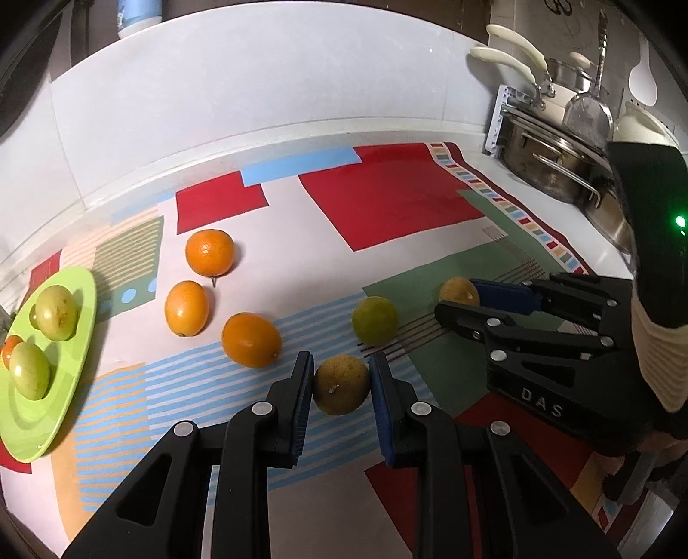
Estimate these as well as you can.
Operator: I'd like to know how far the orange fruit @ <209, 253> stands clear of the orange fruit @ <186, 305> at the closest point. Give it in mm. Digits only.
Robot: 23
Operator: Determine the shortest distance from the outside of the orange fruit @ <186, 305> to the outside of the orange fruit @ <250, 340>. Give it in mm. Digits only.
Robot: 26
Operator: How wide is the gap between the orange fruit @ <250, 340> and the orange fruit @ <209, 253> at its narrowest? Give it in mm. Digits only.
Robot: 58
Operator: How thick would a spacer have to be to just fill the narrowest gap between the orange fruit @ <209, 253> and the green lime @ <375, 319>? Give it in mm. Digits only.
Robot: 99
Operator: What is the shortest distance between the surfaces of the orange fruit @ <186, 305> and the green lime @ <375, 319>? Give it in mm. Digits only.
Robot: 92
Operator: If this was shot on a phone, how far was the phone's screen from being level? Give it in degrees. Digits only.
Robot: 43
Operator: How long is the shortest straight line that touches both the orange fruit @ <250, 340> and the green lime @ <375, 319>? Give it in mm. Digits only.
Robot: 41
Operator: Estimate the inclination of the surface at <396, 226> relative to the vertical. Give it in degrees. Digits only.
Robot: 90
